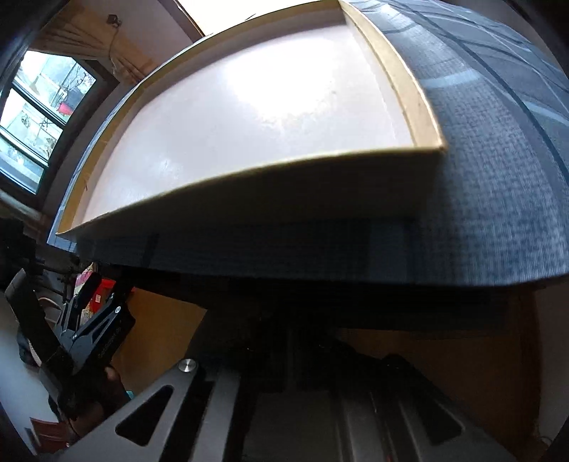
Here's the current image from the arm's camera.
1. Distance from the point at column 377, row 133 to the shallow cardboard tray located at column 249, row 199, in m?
The distance is about 0.051m.
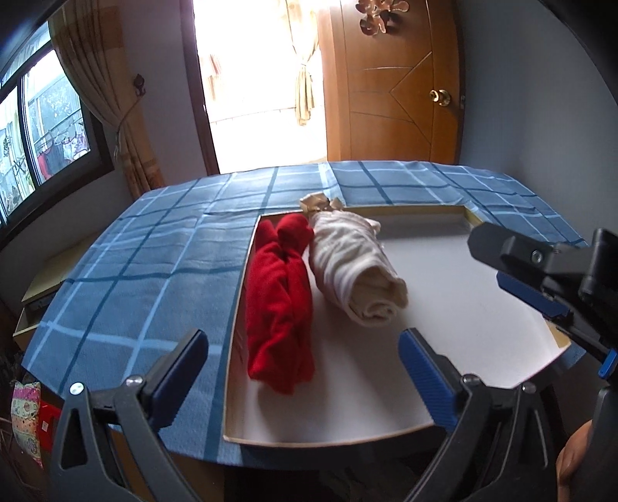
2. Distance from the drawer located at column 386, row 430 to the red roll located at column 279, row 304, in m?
The distance is about 0.109m.
